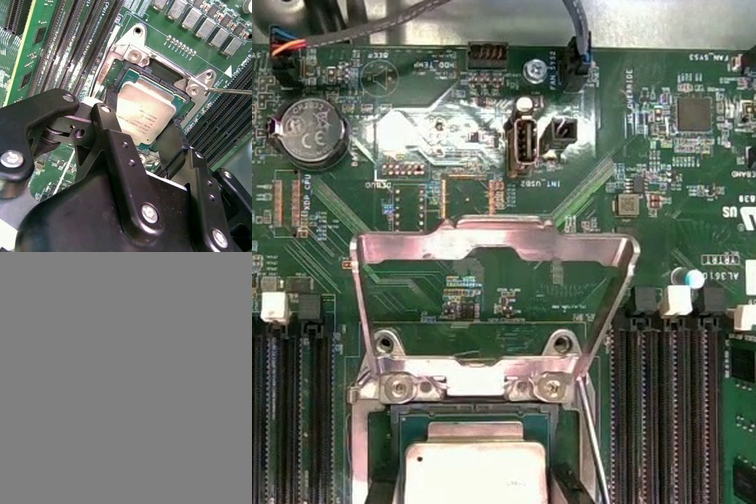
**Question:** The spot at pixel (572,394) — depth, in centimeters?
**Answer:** 15.9 centimetres

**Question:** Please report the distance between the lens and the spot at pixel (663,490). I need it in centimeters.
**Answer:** 16.1 centimetres

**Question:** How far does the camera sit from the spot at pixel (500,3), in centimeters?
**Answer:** 18.3 centimetres

